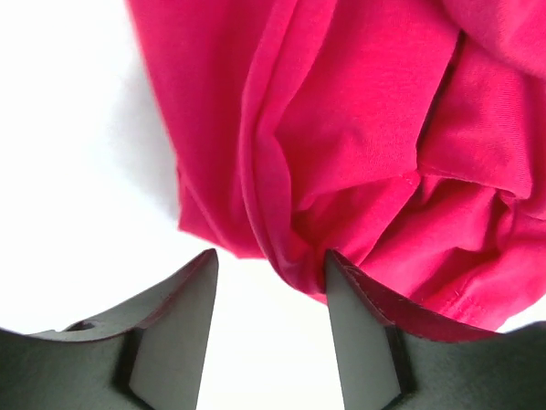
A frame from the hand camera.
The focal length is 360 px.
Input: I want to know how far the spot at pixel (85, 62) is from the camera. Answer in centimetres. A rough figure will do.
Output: It's 14 centimeters away.
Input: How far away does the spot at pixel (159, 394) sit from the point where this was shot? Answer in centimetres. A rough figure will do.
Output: Maybe 7 centimeters.
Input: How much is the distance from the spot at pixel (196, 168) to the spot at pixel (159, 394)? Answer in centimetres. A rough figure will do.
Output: Somewhere around 8 centimeters.
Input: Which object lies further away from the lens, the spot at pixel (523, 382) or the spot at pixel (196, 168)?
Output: Looks like the spot at pixel (196, 168).
